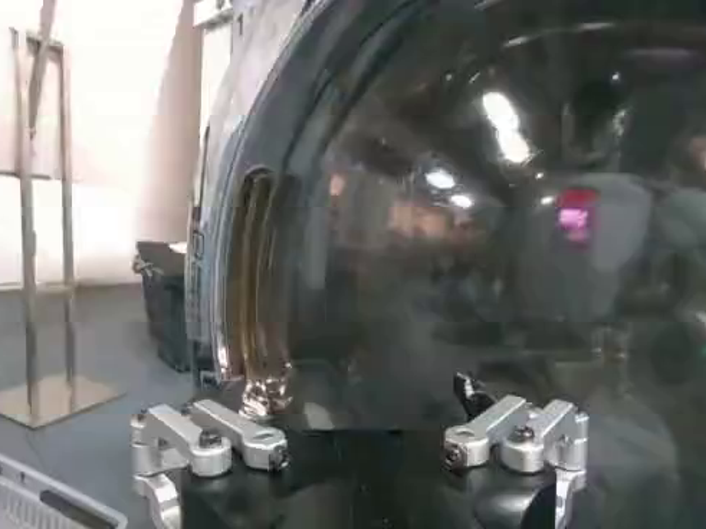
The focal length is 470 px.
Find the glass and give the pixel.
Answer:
(512,216)

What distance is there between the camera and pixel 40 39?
4.012 ft

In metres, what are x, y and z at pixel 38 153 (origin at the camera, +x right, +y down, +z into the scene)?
(-0.913, -0.323, 1.304)

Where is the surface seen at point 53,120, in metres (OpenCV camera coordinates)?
(-0.874, -0.422, 1.319)

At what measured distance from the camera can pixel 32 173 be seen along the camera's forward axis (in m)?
1.30

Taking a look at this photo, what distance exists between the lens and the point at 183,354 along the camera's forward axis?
1.67 meters

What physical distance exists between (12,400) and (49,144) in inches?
29.87

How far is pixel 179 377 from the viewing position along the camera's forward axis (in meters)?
1.66

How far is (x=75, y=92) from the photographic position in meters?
1.35

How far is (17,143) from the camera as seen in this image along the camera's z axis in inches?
49.10

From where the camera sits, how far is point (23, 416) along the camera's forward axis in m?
1.23

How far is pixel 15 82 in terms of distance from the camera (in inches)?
47.37
